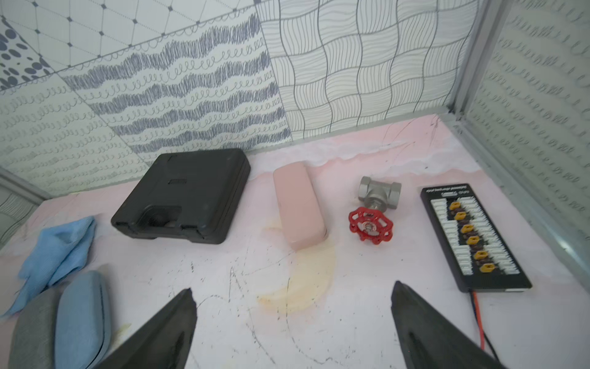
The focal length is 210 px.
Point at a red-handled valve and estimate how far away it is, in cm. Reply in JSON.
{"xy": [371, 225], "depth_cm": 29.2}
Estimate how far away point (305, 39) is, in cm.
38.2
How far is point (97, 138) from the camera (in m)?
0.514
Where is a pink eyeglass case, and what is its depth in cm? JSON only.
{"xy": [298, 208], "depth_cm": 35.9}
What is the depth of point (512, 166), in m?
0.366
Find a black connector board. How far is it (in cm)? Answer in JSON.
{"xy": [472, 236], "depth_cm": 27.9}
